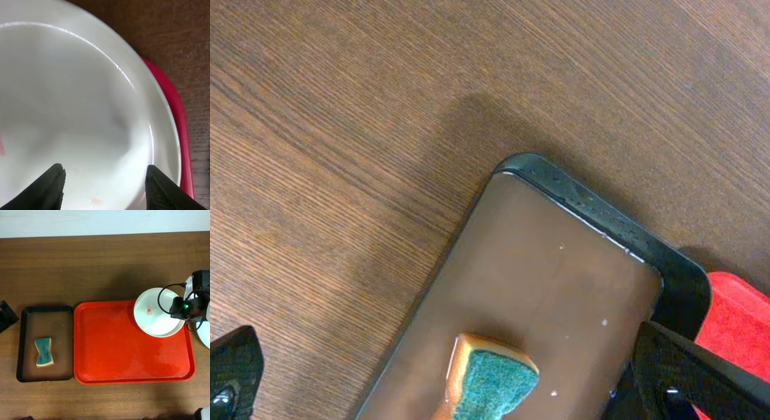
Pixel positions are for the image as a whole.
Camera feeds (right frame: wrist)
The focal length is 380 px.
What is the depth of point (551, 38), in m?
0.284
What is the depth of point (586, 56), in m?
0.291
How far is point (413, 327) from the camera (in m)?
0.256
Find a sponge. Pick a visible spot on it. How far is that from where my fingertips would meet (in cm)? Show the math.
Where the fingertips would meet: pixel (446, 345), depth ≈ 9.5 cm
Sponge: pixel (491, 380), depth ≈ 24.0 cm
Forward = object depth − fingertip depth = 24.0 − 9.5 = 14.5 cm
Right of the fingertips ≈ 2.6 cm
Down from the fingertips ≈ 7.3 cm
Straight-line distance = √(forward² + right² + down²) = √(14.5² + 2.6² + 7.3²) = 16.4 cm
